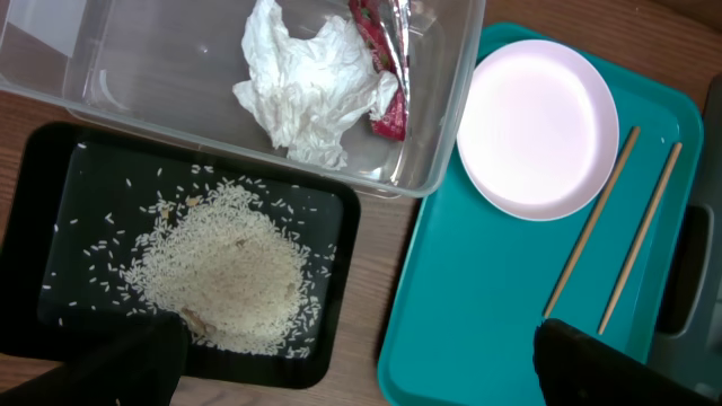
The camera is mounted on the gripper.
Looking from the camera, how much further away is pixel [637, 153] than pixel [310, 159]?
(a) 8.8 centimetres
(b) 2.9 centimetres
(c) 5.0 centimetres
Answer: (a)
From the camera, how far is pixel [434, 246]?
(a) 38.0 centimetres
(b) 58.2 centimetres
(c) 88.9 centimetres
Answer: (a)
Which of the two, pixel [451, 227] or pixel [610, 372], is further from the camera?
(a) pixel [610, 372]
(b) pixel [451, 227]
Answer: (b)
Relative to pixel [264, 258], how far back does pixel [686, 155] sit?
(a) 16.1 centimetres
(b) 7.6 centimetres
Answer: (b)
